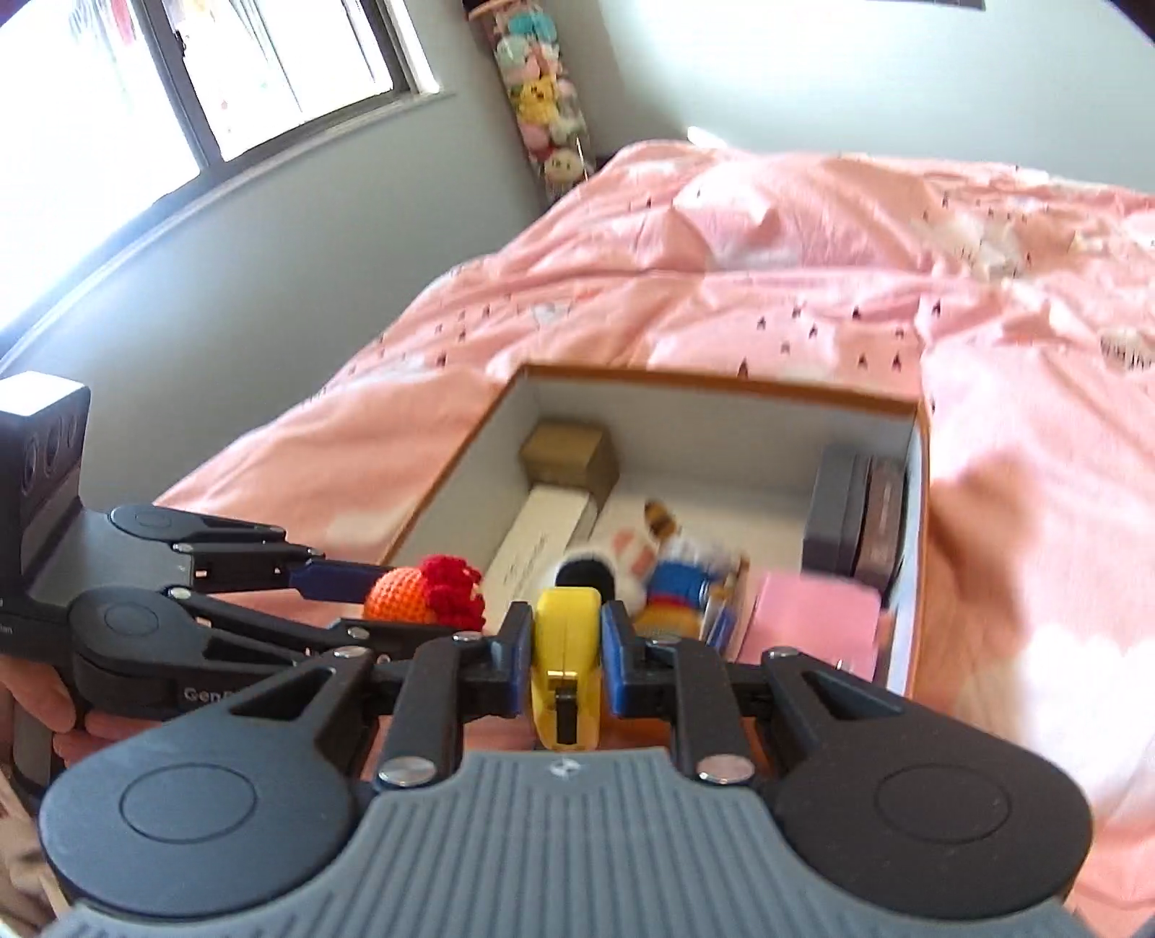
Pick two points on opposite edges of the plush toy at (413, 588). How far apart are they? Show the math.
Physical span ≈ 4.4 cm
Endpoints: (374, 584), (481, 596)
Span in the image = √((481 − 374)² + (596 − 584)²) = 108 px
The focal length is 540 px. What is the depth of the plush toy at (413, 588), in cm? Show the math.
Depth = focal length × physical span ÷ span in the image = 540 × 4.4 ÷ 108 = 22.0 cm
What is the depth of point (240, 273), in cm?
121.0
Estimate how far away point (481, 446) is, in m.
0.392
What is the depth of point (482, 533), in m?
0.407
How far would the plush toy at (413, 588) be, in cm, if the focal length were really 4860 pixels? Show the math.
Depth = focal length × physical span ÷ span in the image = 4860 × 4.4 ÷ 108 = 198.0 cm
